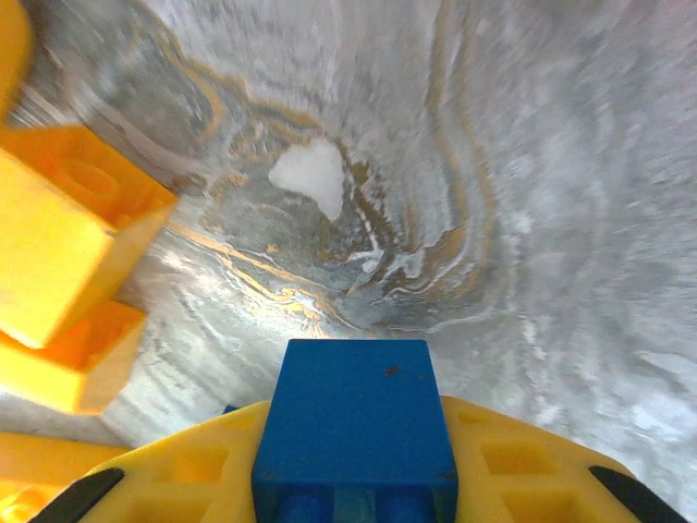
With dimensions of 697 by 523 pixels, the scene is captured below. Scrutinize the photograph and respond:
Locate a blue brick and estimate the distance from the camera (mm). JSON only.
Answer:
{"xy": [354, 420], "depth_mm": 75}

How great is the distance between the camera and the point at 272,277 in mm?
123

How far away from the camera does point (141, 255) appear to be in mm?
120

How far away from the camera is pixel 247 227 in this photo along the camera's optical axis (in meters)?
0.118

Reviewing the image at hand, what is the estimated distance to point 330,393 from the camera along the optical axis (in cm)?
8.1

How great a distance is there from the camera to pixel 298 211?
11.6 centimetres

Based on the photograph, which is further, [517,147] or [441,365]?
[441,365]

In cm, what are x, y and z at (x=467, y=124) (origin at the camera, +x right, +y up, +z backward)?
(2.9, 3.4, -10.6)

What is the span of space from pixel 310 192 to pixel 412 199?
2.7cm

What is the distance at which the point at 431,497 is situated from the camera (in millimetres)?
61

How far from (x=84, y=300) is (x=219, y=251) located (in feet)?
0.116

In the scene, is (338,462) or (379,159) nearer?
(338,462)

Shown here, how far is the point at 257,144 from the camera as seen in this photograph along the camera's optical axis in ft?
0.362

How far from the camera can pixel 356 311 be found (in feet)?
0.413

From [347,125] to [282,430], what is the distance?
7.3cm

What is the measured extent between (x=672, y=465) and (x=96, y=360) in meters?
0.180

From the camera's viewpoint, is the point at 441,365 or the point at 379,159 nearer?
the point at 379,159

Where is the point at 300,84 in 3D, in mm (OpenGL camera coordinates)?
(-12, 44, -105)
